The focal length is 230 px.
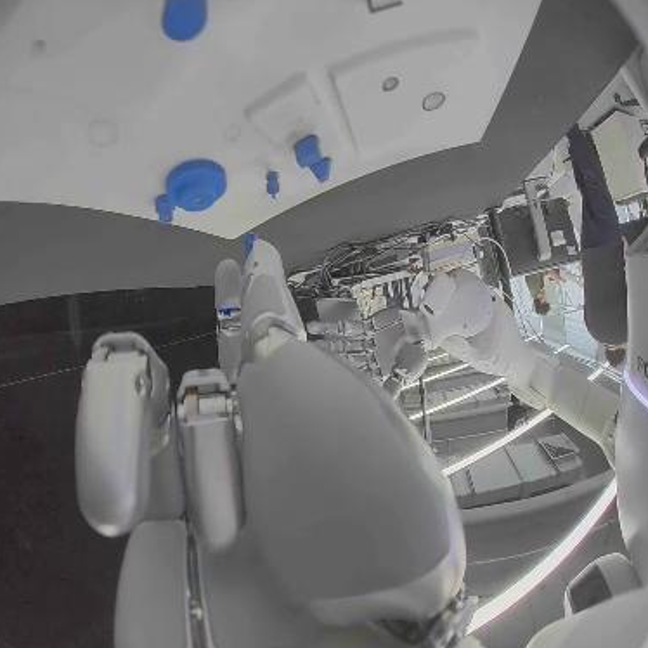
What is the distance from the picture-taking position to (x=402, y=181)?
33.9 cm

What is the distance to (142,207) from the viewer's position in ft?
0.649

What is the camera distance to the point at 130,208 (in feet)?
0.621

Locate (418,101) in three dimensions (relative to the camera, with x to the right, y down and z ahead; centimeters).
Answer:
(8.5, -16.2, 16.8)

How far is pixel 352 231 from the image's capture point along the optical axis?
0.553 metres

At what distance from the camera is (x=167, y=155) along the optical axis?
15.6cm

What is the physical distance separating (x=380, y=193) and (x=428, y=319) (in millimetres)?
187

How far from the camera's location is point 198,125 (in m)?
0.144

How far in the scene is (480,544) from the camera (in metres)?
2.132

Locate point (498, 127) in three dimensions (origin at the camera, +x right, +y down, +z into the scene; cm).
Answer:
(22.1, -20.4, 21.2)

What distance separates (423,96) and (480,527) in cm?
388.2

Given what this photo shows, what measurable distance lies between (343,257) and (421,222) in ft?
0.822

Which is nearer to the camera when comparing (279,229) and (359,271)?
(279,229)

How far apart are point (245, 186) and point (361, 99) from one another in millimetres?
152

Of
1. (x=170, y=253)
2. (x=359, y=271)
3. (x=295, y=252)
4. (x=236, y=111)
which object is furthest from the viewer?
(x=359, y=271)

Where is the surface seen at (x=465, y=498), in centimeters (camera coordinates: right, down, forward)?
(220.2, 210.2, 282.1)

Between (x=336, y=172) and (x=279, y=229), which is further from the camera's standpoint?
(x=279, y=229)

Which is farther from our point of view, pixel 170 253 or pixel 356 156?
pixel 170 253

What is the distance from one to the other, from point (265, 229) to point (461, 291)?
33.1 centimetres

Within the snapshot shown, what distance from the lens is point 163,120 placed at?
0.405 ft

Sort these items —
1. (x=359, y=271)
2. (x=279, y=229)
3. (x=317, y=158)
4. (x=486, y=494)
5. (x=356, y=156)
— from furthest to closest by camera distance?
(x=486, y=494) → (x=359, y=271) → (x=279, y=229) → (x=356, y=156) → (x=317, y=158)

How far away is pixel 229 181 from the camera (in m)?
0.228

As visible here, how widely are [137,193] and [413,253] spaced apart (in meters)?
0.773
